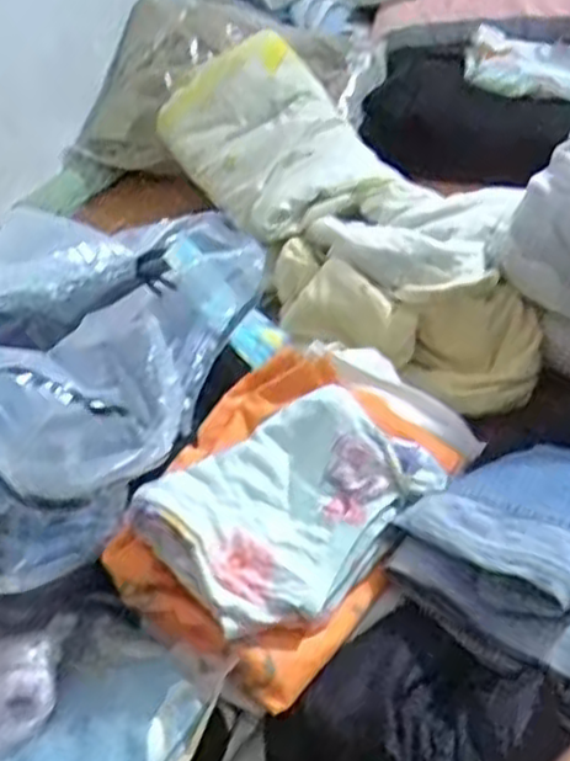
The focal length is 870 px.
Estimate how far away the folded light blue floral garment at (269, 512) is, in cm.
69.8
